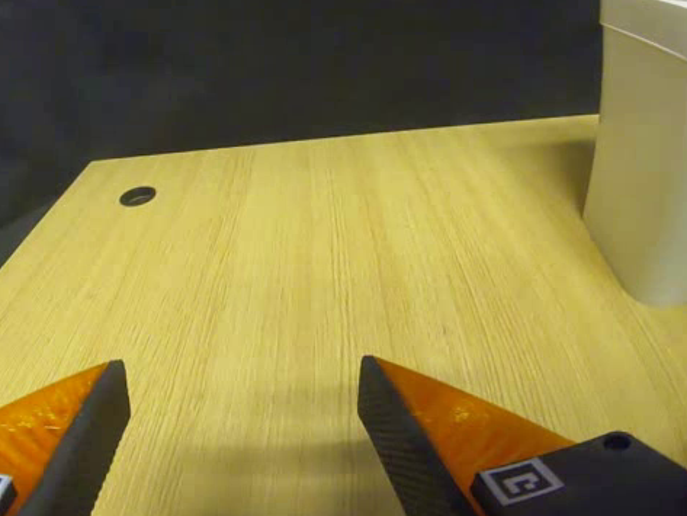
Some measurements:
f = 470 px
<question>What's the depth to the point at (474, 409) (millimetres)? Format: JSON</question>
<answer>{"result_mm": 120}</answer>
<question>distance from camera to the point at (613, 356) (millimetres)? Format: JSON</question>
<answer>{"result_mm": 294}</answer>
<question>Is the point at (127, 246) out past 190 mm from the camera? Format: JSON</question>
<answer>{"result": true}</answer>
<question>Give me the range from the camera to the point at (105, 45). In millimetres, please. Format: JSON</question>
<answer>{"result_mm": 461}</answer>
<question>Quick one: depth of the point at (411, 467) (millimetres)? Format: JSON</question>
<answer>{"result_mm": 107}</answer>
<question>Tell me how far into the scene the point at (571, 137) sits, measured from the camera. In millimetres, please. Format: JSON</question>
<answer>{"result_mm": 562}</answer>
